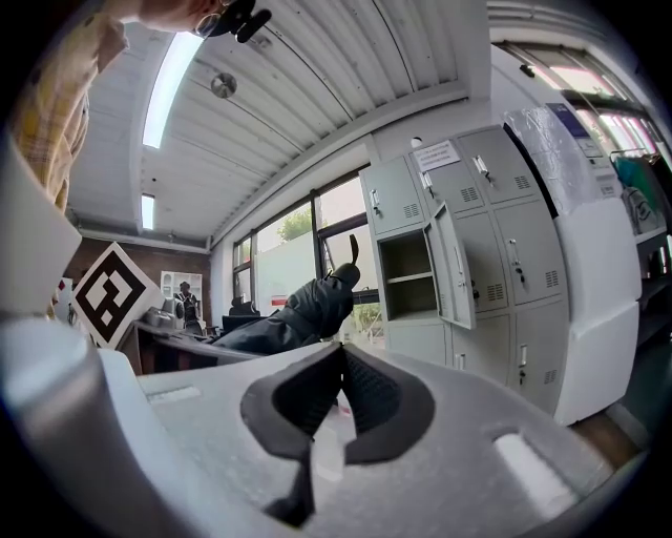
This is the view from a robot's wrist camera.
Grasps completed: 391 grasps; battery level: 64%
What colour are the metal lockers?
Light grey
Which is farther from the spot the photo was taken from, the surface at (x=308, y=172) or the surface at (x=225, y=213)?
The surface at (x=225, y=213)
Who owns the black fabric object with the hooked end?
I can't tell from the photo who owns it.
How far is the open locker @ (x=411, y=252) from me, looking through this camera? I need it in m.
1.10 meters
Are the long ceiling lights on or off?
On
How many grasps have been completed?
391 grasps
